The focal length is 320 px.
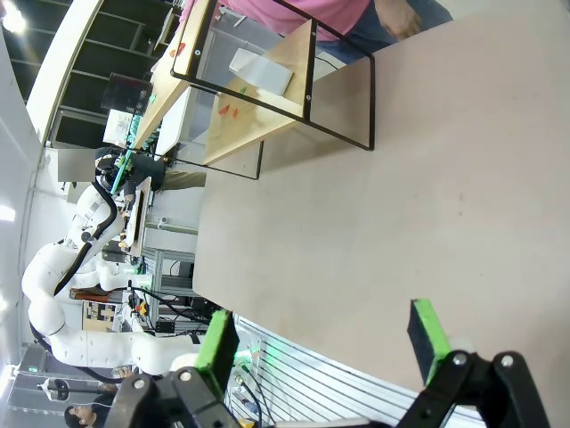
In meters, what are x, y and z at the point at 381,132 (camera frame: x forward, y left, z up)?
(0.533, -0.168, 0.154)

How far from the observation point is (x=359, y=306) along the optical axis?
0.52m

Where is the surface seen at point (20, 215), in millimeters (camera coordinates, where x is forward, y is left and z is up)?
(3585, 3948, 68)

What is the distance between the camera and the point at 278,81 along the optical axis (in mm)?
499

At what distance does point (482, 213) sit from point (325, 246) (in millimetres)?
309

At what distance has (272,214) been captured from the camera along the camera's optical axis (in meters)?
0.78

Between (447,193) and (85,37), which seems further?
(85,37)

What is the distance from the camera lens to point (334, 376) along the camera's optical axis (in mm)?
704

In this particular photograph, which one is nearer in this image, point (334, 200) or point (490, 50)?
point (490, 50)

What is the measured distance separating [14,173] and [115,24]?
9.993 feet

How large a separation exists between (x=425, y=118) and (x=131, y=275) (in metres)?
2.33

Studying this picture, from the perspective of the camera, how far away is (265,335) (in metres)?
0.96

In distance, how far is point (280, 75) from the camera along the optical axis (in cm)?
49.6

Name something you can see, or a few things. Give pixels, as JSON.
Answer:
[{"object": "shelf", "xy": [258, 88]}]

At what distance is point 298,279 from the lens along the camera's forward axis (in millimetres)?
660

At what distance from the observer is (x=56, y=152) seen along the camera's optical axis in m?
4.17

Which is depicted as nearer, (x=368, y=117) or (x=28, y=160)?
(x=368, y=117)

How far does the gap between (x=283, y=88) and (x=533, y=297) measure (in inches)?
18.87
